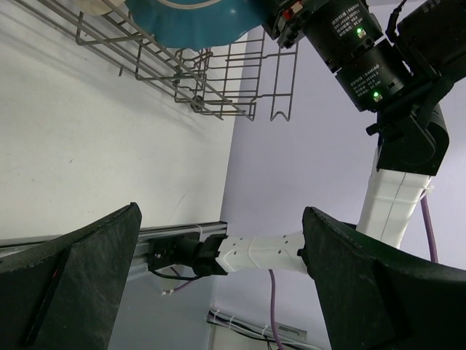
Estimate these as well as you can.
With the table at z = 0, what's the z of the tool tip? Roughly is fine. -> 0.32 metres.
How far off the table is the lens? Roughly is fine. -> 0.38 metres.
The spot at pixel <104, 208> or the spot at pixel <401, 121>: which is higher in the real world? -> The spot at pixel <401, 121>.
